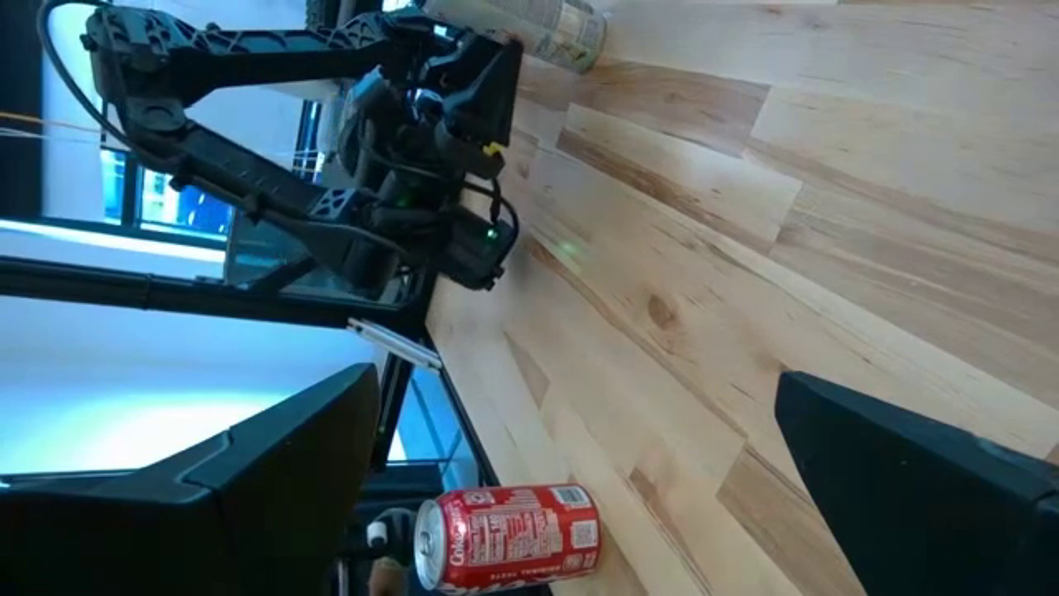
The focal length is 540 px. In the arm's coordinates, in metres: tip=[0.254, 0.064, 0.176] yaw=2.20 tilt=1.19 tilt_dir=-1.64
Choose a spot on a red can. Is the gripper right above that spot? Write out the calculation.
Red can: at (505, 538)
Going straight down, the gripper lands at: (1027, 418)
Offset right in the picture: about -0.251 m
Offset up in the picture: about -0.065 m
Picture right, in the arm's axes = (cos(yaw), sin(yaw)) = (cos(2.20), sin(2.20)) = (-0.589, 0.808)
Picture up, in the arm's axes = (-sin(yaw), cos(yaw)) = (-0.808, -0.589)
Move = offset right * picture right + offset up * picture up = -0.251 * (-0.589, 0.808) + (-0.065) * (-0.808, -0.589) = (0.200, -0.165) m
Target = tip + move = (0.254, 0.064) + (0.200, -0.165) = (0.454, -0.101) m
Length of the move = sqrt(0.200^2 + (-0.165)^2) = 0.259 m
Lined up (within 0.02 m)? 0.259 >= 0.02, so no
